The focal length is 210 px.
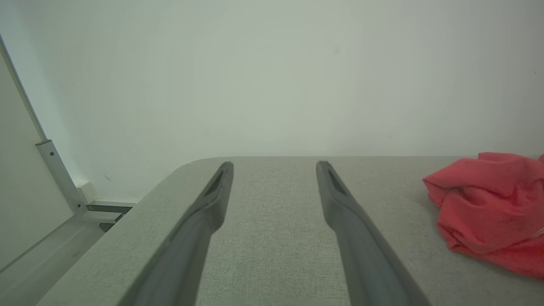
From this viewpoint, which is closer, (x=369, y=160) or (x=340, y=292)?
(x=340, y=292)

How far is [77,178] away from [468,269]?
1.19m

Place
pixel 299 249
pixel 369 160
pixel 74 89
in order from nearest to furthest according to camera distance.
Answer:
1. pixel 299 249
2. pixel 369 160
3. pixel 74 89

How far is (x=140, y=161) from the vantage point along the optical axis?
2.541ft

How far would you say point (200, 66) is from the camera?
24.42 inches

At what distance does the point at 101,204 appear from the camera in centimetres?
84.5

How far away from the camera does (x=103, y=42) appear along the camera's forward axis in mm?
619

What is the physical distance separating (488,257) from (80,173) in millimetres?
1197

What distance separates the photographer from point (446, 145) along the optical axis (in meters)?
0.64

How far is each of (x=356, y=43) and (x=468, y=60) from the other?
0.31 m

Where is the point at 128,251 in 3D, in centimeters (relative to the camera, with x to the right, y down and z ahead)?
(-20.4, 12.8, 29.2)

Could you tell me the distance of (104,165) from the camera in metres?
0.80

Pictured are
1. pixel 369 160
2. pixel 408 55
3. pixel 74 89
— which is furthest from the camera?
pixel 74 89

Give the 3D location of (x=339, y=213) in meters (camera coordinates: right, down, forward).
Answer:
(0.028, 0.021, 0.083)

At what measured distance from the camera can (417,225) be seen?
282mm

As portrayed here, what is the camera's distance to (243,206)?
1.140ft

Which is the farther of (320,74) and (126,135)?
(126,135)

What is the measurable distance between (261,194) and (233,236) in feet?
0.33

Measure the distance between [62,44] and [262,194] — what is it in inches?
32.74

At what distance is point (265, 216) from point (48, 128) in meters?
0.93

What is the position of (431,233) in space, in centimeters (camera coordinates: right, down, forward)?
(21.4, 9.6, 26.9)

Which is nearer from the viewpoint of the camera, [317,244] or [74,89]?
[317,244]

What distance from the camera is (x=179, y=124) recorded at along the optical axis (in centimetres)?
70.0
